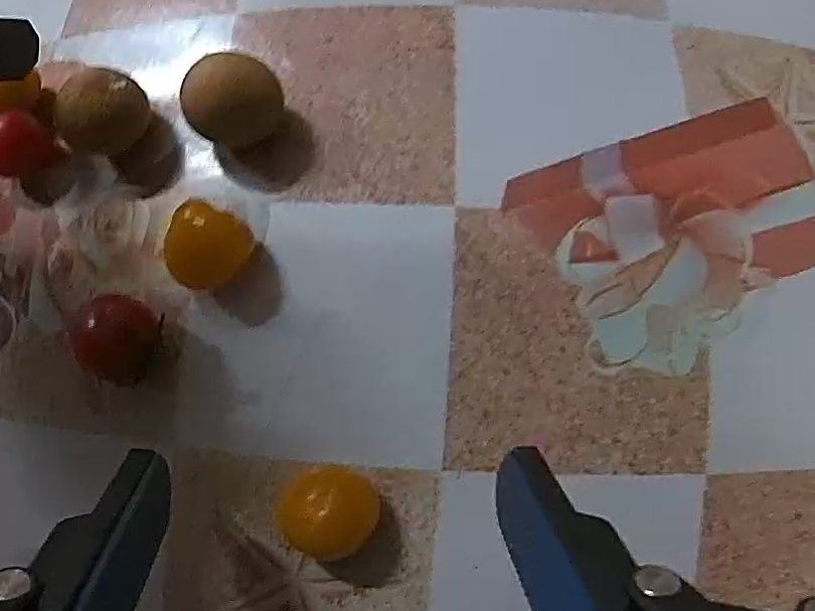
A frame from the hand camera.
Question: Would the red tomato at <19, 145> have to shift to the right or to the left to be centred horizontally in the shot?
Answer: right

Question: To get the smooth yellow-orange tomato at <326, 508> over to the red tomato at <19, 145>, would it have to go right or left in the image?
Answer: left

Question: Does the red tomato at <19, 145> need to move down or up in the image so that it reaches the smooth yellow-orange tomato at <326, 508>?
Answer: down

